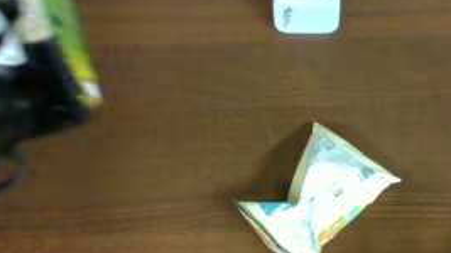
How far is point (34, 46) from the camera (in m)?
0.565
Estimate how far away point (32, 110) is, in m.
0.563
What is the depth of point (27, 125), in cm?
56.0
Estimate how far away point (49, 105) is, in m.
0.579
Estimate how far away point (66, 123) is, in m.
0.583
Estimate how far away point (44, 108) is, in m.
0.581
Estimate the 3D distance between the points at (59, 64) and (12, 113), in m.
0.058
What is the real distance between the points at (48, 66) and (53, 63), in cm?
0.5
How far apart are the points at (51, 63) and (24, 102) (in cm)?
3.7
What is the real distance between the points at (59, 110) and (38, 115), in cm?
1.6
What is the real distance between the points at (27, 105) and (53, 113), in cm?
2.8
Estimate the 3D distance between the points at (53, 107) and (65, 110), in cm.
0.9
